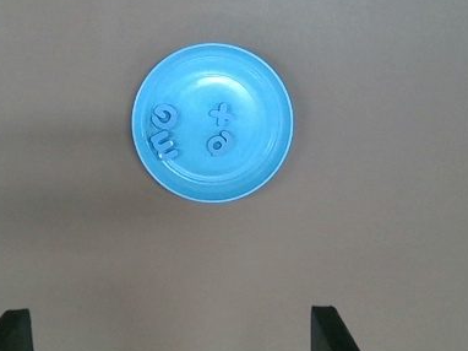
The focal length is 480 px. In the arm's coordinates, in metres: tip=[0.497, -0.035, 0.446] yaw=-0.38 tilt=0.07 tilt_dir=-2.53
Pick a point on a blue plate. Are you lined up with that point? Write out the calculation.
Blue plate: at (212, 115)
Where the gripper would land: (204, 128)
Offset right in the picture ≈ 0.010 m
Offset up in the picture ≈ 0.016 m
Picture right, in the arm's axes = (cos(yaw), sin(yaw)) = (cos(-0.38), sin(-0.38)) = (0.929, -0.371)
Picture up, in the arm's axes = (-sin(yaw), cos(yaw)) = (0.371, 0.929)
Move = offset right * picture right + offset up * picture up = 0.010 * (0.929, -0.371) + 0.016 * (0.371, 0.929) = (0.015, 0.011) m
New position = tip + move = (0.497, -0.035) + (0.015, 0.011) = (0.512, -0.024) m
Distance to move = sqrt(0.015^2 + 0.011^2) = 0.019 m
Lined up (within 0.02 m)? 0.019 < 0.02, so yes
